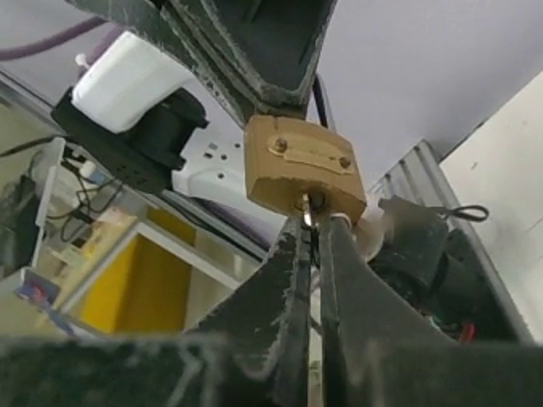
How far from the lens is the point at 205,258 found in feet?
7.62

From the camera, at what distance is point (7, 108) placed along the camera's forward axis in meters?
0.87

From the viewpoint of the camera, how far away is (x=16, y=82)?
2.656 feet

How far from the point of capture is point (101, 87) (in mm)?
492

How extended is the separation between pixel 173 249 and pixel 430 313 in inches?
68.28

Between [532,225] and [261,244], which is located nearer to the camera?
[532,225]

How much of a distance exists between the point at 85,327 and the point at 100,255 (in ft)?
1.17

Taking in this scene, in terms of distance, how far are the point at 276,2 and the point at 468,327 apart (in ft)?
1.58

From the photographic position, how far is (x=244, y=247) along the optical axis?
94.6 cm

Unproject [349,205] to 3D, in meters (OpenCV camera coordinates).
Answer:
(0.019, 0.001, 0.151)

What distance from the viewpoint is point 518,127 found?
0.73m

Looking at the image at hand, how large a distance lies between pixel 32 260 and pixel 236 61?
0.67m

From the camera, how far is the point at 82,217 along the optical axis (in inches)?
36.34

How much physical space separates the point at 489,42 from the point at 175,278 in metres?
2.71

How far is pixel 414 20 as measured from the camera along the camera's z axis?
79.1 cm

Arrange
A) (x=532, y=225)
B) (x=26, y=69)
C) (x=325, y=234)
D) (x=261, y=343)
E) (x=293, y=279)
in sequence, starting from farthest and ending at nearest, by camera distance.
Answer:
(x=26, y=69)
(x=532, y=225)
(x=325, y=234)
(x=293, y=279)
(x=261, y=343)

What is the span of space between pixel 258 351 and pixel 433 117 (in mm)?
841

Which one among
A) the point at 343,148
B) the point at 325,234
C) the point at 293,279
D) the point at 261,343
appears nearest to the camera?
the point at 261,343

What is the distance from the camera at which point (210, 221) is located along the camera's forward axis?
91.5 centimetres

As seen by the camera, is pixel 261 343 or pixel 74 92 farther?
pixel 74 92

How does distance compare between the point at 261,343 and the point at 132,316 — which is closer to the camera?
the point at 261,343

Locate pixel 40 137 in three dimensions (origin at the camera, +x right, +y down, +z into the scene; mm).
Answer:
(-318, -93, 886)

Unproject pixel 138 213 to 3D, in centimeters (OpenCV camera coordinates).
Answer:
(-44.4, 3.2, 215.0)
